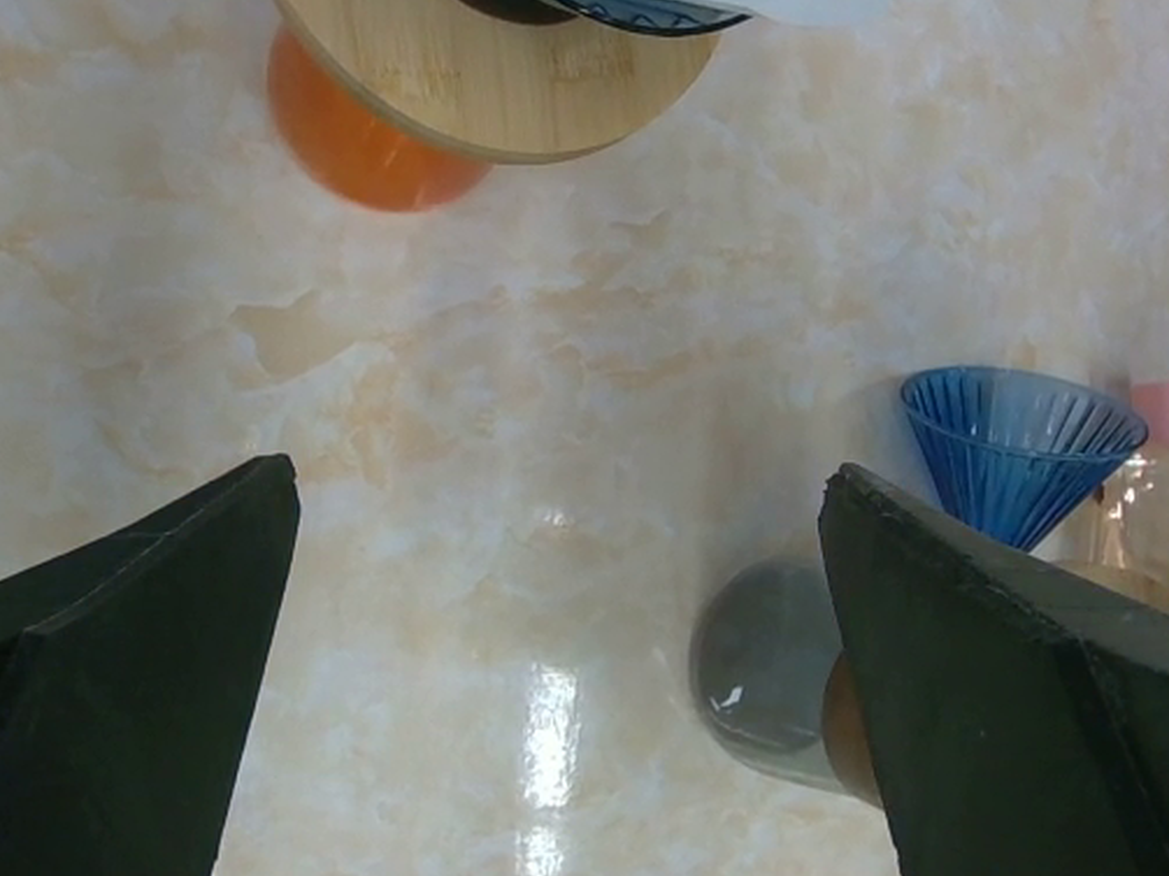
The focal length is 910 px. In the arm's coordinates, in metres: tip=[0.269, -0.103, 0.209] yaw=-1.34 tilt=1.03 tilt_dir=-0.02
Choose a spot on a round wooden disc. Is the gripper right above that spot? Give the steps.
Round wooden disc: at (500, 91)
Going straight down, the gripper lands at: (355, 479)
Error right in the image ~ 0.007 m
Error up in the image ~ 0.089 m
Image right, in the arm's axes = (cos(yaw), sin(yaw)) = (cos(-1.34), sin(-1.34)) = (0.229, -0.973)
Image up, in the arm's axes = (-sin(yaw), cos(yaw)) = (0.973, 0.229)
Move = error right * image right + error up * image up = 0.007 * (0.229, -0.973) + 0.089 * (0.973, 0.229) = (0.088, 0.014) m
Target = tip + move = (0.269, -0.103) + (0.088, 0.014) = (0.357, -0.089) m
Distance to move = sqrt(0.088**2 + 0.014**2) = 0.089 m
Lined up (within 0.02 m)? 0.089 >= 0.02, so no
